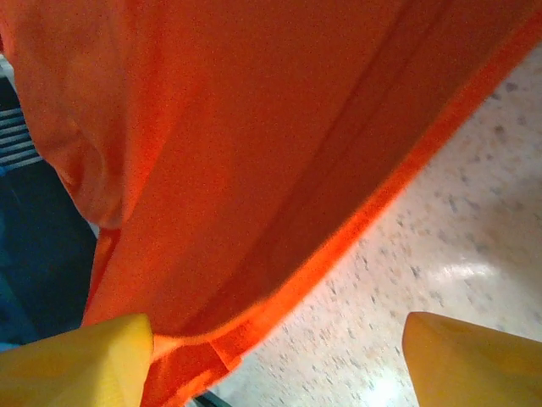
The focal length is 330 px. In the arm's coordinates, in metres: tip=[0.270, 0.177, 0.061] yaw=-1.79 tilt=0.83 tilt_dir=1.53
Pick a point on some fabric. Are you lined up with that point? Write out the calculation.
Fabric: pixel (223, 133)
Going straight down, the gripper lands at: (379, 245)
Offset right in the picture ≈ -0.067 m
Offset up in the picture ≈ 0.030 m
Picture right, in the arm's axes = (cos(yaw), sin(yaw)) = (cos(-1.79), sin(-1.79)) = (-0.217, -0.976)
Picture up, in the arm's axes = (-sin(yaw), cos(yaw)) = (0.976, -0.217)
Move = offset right · picture right + offset up · picture up = -0.067 · (-0.217, -0.976) + 0.030 · (0.976, -0.217) = (0.044, 0.059) m
Goal = tip + move = (0.270, 0.177) + (0.044, 0.059) = (0.314, 0.236) m
Length of the move = √(0.044² + 0.059²) = 0.074 m
Lined up (within 0.02 m)? 0.074 ≥ 0.02, so no
